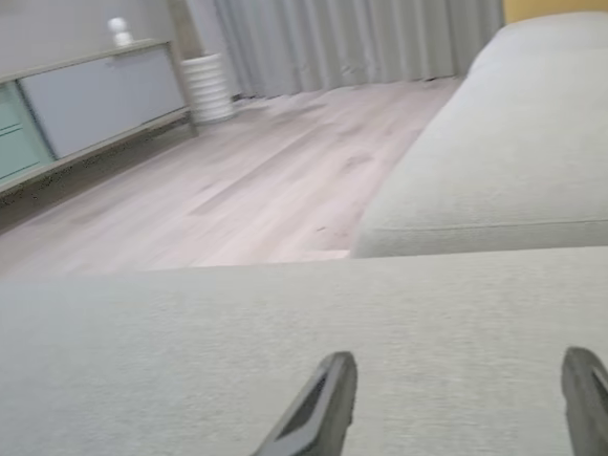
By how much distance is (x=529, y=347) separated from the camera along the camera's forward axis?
0.265 meters

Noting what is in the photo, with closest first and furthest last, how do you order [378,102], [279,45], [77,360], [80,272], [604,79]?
[77,360]
[604,79]
[80,272]
[378,102]
[279,45]

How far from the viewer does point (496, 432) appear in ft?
0.713

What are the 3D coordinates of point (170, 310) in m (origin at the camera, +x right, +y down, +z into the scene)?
(-0.102, 0.066, 0.440)

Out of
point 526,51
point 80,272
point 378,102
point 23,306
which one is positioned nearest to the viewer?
point 23,306

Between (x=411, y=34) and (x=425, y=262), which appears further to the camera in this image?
(x=411, y=34)

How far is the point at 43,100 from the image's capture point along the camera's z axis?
2.461 m

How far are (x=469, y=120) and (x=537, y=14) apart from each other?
2.011 metres

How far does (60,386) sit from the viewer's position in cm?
37.1

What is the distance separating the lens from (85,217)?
222.5 cm

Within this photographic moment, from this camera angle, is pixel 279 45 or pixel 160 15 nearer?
pixel 160 15

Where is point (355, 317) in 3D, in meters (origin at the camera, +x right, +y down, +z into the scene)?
(0.033, 0.059, 0.349)

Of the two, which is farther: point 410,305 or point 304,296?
point 304,296

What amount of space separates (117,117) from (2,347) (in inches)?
97.13

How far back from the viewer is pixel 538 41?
5.363 feet

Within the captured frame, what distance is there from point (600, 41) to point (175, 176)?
1.784 m

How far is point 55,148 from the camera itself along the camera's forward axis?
2.479 m

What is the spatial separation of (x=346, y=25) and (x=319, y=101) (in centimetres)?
60.0

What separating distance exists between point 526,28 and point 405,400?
211.0cm

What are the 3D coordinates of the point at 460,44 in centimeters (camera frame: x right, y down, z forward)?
(101.8, -120.6, 349.1)

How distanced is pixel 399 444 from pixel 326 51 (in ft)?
12.758

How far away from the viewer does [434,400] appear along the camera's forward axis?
0.248m

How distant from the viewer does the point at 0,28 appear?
2756mm
